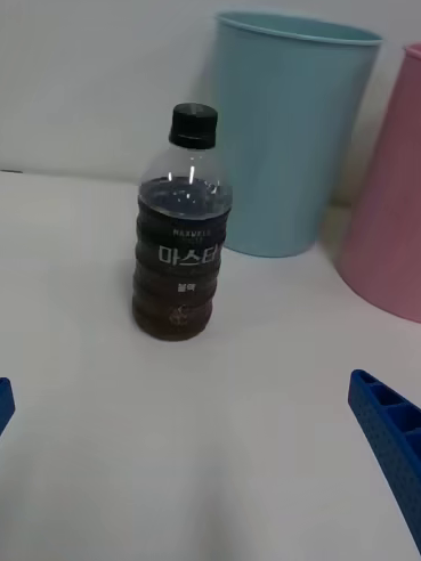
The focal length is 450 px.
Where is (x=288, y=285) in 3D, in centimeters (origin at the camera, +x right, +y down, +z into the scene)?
(7.8, 0.5, 46.2)

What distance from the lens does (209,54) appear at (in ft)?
1.66

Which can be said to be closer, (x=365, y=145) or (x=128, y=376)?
(x=128, y=376)

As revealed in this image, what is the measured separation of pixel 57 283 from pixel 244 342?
0.588ft

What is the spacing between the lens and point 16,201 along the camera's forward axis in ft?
1.71

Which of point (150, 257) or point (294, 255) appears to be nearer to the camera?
point (150, 257)

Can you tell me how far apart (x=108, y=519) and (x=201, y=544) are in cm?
5.1

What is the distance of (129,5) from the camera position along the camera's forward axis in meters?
0.47

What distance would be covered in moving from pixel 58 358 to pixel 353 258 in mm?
303

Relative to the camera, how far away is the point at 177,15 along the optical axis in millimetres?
483

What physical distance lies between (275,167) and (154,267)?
0.580 feet

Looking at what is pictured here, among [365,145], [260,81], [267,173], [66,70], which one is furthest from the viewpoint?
[365,145]

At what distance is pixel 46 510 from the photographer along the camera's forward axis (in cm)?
24.0

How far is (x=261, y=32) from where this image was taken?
366mm

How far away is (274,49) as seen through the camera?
369 mm

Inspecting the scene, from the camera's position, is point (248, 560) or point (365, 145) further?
point (365, 145)

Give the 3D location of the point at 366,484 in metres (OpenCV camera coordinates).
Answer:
(0.096, 0.125, 0.285)

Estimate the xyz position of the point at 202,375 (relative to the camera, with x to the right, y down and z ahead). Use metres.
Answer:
(-0.006, 0.071, 0.340)

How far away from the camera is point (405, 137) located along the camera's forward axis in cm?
37.7

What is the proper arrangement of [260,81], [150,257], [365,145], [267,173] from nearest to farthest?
[150,257] < [260,81] < [267,173] < [365,145]

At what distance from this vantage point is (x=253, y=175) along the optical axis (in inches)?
17.32

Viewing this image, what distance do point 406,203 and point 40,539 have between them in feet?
1.20

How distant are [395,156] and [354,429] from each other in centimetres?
23.0
